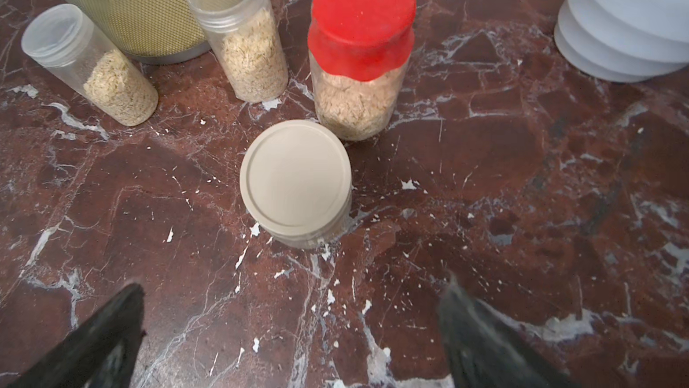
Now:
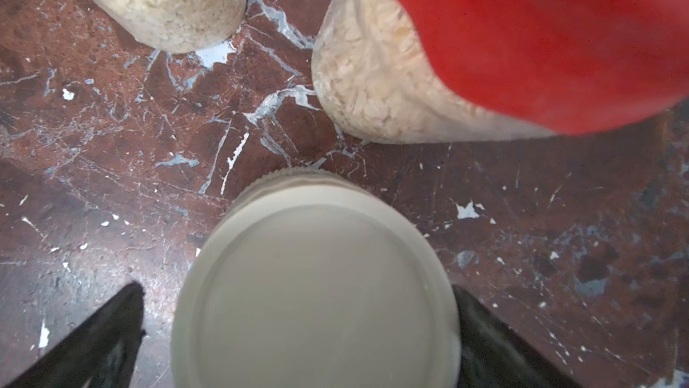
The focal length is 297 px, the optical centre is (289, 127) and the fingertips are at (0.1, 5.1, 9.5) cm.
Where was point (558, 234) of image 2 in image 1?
[472, 202]
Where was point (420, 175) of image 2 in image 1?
[378, 163]
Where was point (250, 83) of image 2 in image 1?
[287, 117]
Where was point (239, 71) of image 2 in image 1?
[282, 111]
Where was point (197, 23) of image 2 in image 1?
[263, 83]
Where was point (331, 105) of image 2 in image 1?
[321, 116]
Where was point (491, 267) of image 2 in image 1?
[426, 219]
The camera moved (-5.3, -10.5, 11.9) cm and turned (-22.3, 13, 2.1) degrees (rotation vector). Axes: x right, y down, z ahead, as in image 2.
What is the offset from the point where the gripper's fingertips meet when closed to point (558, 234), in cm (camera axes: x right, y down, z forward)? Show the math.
Same point in image 1: (472, 202)
Lens distortion: small
With the camera's turn undone = (472, 202) rotated by (22.3, -13, -2.1) degrees = (387, 78)
Shift in x = 387 - 558 = -171 px
Pixels from centre = 387 - 289 = 98 px
Depth = (focal length · move right - pixels from centre · move ahead) / shift = (297 · (-5.3) - 98 · 11.9) / (-171) = (-1574.1 - 1166.2) / (-171) = -2740.3 / (-171) = 16.0 cm
Right of the camera ≈ 14.5 cm
Down from the camera ≈ 5.4 cm
From the fingertips = (right, down, depth) - fingertips = (14.5, 5.4, 16.0) - (0.1, 5.1, 9.5) = (14.4, 0.3, 6.5) cm
If I closed now, would that point be between the fingertips? no
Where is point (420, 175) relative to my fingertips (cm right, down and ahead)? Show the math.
Same point in image 1: (378, 163)
Lens distortion: small
With the camera's turn undone = (378, 163) rotated by (22.3, -13, -2.1) degrees = (308, 44)
Shift in y = 44 - 175 = -131 px
Pixels from centre = 44 - 127 = -83 px
Depth = (focal length · move down - pixels from centre · move ahead) / shift = (297 · (-10.5) - (-83) · 11.9) / (-131) = (-3118.5 - (-987.7)) / (-131) = -2130.8 / (-131) = 16.3 cm
Right of the camera ≈ 7.2 cm
Down from the camera ≈ 2.4 cm
From the fingertips = (right, down, depth) - fingertips = (7.2, 2.4, 16.3) - (0.1, 5.1, 9.5) = (7.1, -2.7, 6.8) cm
If I closed now, would that point be between the fingertips? no
